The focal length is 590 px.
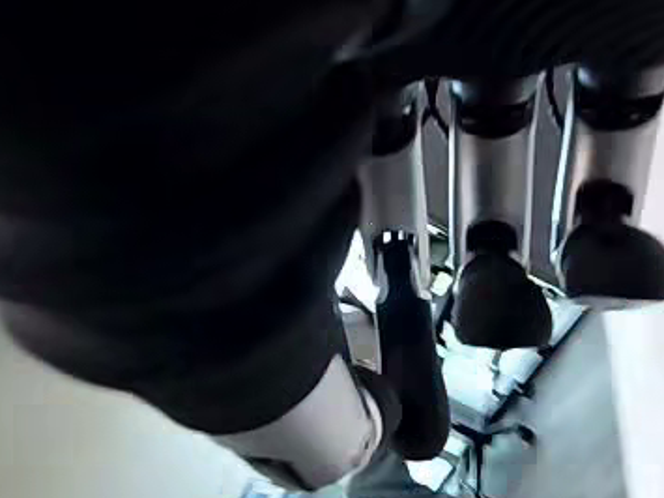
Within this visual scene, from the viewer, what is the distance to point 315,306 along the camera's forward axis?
0.087m

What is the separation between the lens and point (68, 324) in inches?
3.26

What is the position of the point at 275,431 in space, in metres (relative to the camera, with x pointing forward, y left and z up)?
(0.124, 0.012, -0.039)

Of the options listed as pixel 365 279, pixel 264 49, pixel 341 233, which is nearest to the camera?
pixel 264 49

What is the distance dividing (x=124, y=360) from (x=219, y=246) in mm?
28

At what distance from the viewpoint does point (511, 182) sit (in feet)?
0.511

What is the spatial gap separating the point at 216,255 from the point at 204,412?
0.167 ft

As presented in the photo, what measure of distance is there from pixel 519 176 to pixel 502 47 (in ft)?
0.197

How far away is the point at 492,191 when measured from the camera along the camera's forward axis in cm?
15.9

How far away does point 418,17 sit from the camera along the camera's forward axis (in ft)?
0.260

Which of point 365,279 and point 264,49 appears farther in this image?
point 365,279

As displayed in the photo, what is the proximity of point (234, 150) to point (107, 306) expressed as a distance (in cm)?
2.6

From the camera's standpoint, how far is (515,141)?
14.6 cm

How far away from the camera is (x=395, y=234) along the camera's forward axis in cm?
16.6

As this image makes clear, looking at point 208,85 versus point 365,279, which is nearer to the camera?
point 208,85

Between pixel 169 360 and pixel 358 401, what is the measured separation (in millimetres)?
63

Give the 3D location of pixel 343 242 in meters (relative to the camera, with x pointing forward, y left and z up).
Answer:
(0.085, -0.002, 0.001)

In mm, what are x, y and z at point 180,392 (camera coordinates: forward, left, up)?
(99, 25, -24)

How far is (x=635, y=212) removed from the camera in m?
0.142

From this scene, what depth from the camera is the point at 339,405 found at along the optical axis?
130mm

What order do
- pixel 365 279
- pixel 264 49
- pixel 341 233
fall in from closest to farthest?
1. pixel 264 49
2. pixel 341 233
3. pixel 365 279

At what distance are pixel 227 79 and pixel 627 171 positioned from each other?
0.107 meters
